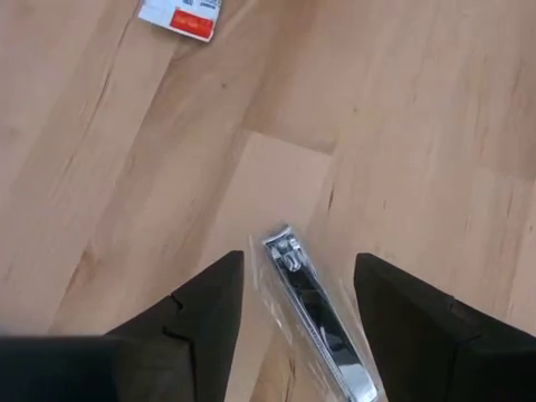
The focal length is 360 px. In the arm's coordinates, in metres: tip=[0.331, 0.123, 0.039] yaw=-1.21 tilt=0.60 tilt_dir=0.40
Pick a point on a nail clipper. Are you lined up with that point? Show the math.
Nail clipper: pixel (309, 302)
Going straight down, the gripper lands at: (302, 272)
Offset right in the picture ~ 0.003 m
Offset up in the picture ~ -0.012 m
Picture right, in the arm's axes = (cos(yaw), sin(yaw)) = (cos(-1.21), sin(-1.21)) = (0.353, -0.936)
Picture up, in the arm's axes = (-sin(yaw), cos(yaw)) = (0.936, 0.353)
Move = offset right * picture right + offset up * picture up = 0.003 * (0.353, -0.936) + (-0.012) * (0.936, 0.353) = (-0.010, -0.007) m
Target = tip + move = (0.331, 0.123) + (-0.010, -0.007) = (0.321, 0.116) m
Distance to move = sqrt((-0.010)**2 + (-0.007)**2) = 0.012 m
Lined up (within 0.02 m)? 0.012 < 0.02, so yes
